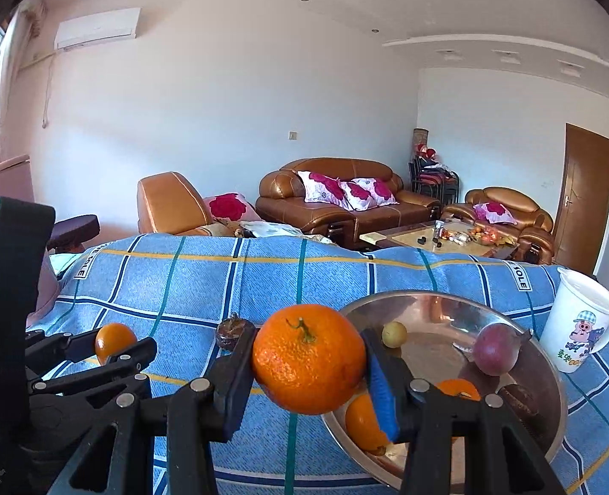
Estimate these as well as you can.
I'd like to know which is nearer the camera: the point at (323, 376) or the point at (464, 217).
The point at (323, 376) is closer to the camera.
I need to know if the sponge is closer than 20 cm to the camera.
I can't see the sponge here.
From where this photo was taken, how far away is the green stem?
Close to 9.5 cm.
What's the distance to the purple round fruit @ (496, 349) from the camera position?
About 17.8 cm.
